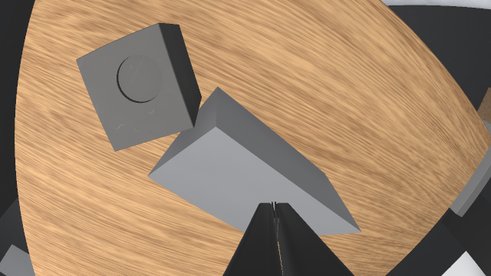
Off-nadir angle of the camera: 26 deg
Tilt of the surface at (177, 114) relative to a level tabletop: 0 deg
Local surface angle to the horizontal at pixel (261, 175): 37 deg
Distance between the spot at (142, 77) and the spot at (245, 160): 3.4 in
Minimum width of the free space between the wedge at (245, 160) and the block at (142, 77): 0.2 in
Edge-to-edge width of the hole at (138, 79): 1.2 in
